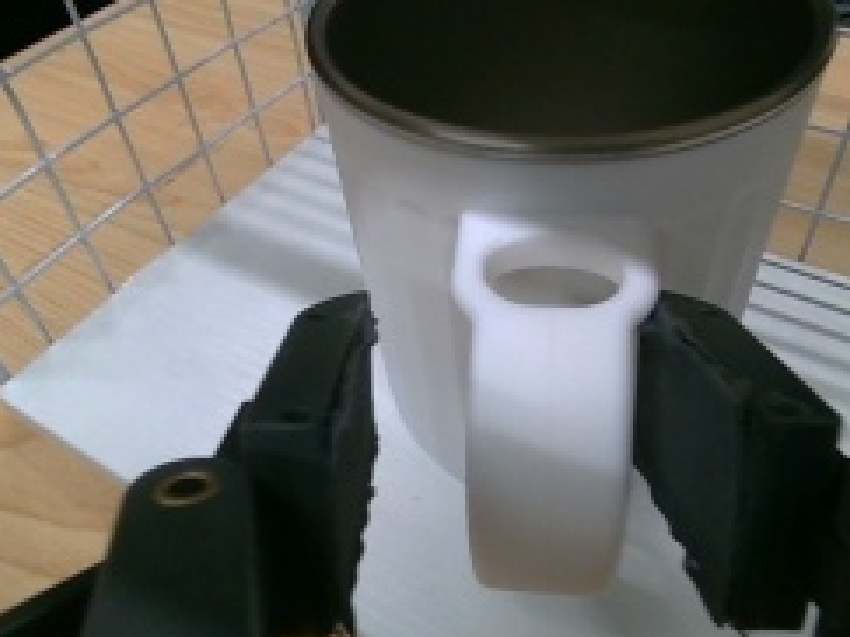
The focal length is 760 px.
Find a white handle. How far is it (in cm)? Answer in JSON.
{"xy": [564, 439], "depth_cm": 8.3}
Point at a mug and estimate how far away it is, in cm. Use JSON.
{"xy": [571, 61], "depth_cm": 18.0}
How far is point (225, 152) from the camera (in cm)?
31.3
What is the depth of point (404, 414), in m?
0.190
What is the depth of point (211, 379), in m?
0.213
